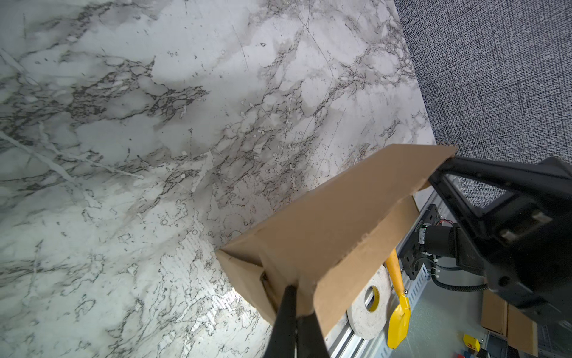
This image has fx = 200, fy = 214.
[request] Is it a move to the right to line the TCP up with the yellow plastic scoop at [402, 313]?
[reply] yes
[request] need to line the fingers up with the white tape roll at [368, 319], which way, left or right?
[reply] right
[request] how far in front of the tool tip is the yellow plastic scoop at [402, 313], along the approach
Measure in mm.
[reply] 169 mm
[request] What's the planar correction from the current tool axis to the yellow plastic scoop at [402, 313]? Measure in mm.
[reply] 204 mm to the right and 282 mm down
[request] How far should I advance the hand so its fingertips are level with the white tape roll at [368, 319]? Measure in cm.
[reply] 14.8 cm
